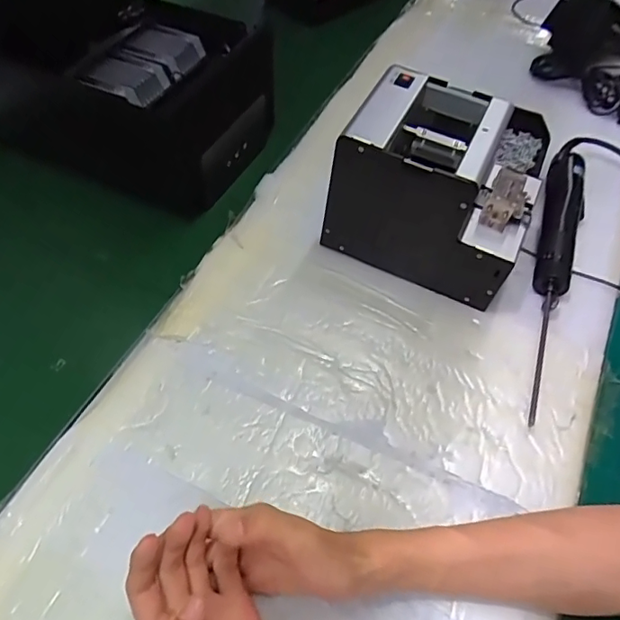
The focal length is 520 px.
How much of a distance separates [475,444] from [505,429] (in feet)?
0.098

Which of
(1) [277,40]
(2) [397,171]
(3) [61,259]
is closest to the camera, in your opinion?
(2) [397,171]

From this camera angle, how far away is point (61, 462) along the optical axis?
403 millimetres

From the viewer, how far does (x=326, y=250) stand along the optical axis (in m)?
0.553

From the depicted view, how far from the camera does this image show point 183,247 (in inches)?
24.48

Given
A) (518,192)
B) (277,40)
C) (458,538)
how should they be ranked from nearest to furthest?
(458,538), (518,192), (277,40)

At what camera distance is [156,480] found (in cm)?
40.3

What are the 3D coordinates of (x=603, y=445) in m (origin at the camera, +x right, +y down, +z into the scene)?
(0.253, 0.118, 0.465)

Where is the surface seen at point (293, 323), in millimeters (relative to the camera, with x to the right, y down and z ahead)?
(-16, 13, 499)

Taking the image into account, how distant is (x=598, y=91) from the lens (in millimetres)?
720

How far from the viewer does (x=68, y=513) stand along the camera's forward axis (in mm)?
381

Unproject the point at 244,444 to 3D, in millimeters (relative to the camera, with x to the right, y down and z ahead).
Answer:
(-54, 111, 426)

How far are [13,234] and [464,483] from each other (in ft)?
1.885

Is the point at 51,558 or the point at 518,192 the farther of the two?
the point at 518,192

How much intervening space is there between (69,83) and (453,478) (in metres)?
0.529

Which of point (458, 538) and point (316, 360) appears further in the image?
point (316, 360)

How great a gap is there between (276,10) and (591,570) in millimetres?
939

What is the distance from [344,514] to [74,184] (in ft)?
1.592

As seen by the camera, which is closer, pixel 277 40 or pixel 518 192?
pixel 518 192

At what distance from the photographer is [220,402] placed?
1.467 feet

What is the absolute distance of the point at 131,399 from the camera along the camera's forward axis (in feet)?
1.438

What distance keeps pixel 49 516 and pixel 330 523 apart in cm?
21.0

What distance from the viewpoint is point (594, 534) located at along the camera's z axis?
35.6 cm
